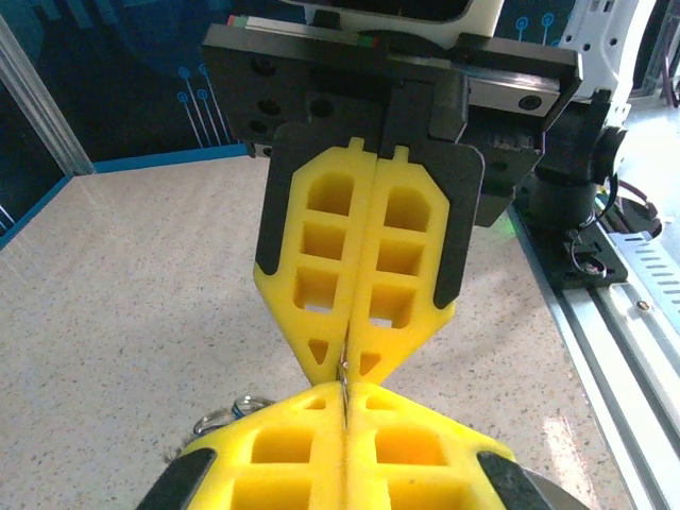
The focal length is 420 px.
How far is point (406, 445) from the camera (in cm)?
7.3
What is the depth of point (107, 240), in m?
0.572
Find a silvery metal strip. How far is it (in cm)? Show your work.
Location: (19, 77)
Edges: (21, 109), (48, 93)
Size in pixels = sqrt((48 - 21)**2 + (109 - 93)**2) = 31 px
Real size ~ 5.2 cm
Depth = focal length * real size / size in pixels = 420 * 5.2 / 31 = 70.5 cm
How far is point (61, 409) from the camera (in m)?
0.375
